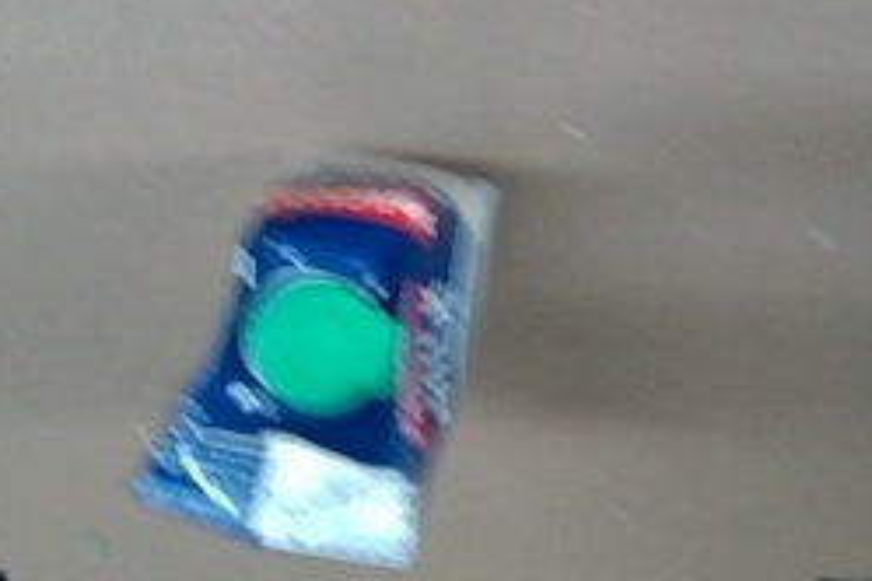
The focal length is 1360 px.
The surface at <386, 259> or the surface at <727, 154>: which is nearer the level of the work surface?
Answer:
the surface at <727, 154>
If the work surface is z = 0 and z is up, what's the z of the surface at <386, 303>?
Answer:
19.4 centimetres
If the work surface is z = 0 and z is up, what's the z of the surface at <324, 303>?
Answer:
19.8 centimetres
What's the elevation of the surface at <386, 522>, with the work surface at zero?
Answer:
19.6 centimetres
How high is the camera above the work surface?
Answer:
51.6 centimetres
